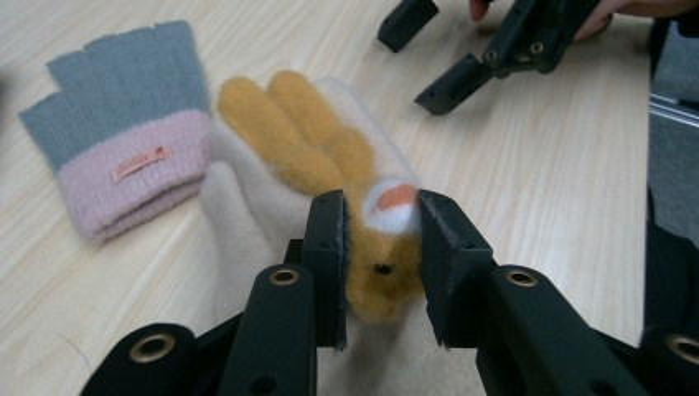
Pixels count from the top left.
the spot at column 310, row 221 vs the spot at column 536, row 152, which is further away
the spot at column 536, row 152
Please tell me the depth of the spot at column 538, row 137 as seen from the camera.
222 mm
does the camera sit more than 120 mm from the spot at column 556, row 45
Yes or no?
yes
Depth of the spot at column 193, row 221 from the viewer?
191 mm
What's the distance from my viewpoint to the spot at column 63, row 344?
160 mm
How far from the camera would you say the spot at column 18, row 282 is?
172 mm
